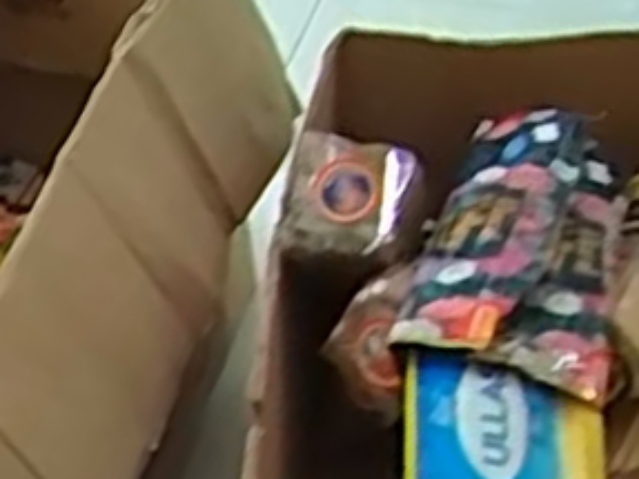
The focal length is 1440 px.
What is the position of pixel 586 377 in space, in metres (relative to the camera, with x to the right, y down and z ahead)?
(0.126, 0.065, 0.685)

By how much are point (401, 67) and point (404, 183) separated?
0.171 m

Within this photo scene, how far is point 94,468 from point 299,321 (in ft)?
0.474

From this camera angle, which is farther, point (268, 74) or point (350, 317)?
point (268, 74)

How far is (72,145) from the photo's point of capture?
773mm

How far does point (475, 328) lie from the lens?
0.694m

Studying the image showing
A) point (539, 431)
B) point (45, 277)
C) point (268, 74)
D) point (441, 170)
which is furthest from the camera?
point (268, 74)

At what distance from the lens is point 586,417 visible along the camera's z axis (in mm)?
672

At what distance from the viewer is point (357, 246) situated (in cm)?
77.3

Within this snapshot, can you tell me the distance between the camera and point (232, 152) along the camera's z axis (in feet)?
3.016

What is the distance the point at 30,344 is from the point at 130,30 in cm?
21.4

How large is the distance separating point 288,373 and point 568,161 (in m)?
0.204

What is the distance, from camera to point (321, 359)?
82.0cm

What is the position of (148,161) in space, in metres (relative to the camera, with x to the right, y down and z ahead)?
(-0.104, -0.047, 0.869)

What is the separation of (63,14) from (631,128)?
40.7 centimetres

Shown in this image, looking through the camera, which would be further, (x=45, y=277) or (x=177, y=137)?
(x=177, y=137)

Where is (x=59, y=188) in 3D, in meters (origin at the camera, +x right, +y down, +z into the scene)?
(-0.140, -0.028, 0.769)

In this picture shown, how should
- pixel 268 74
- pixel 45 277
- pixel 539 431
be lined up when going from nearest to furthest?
pixel 539 431 < pixel 45 277 < pixel 268 74

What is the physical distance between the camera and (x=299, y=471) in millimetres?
855

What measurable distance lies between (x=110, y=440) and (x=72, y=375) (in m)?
0.040

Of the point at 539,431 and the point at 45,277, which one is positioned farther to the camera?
the point at 45,277

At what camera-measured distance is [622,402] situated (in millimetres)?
737

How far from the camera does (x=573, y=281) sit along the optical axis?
74.1cm
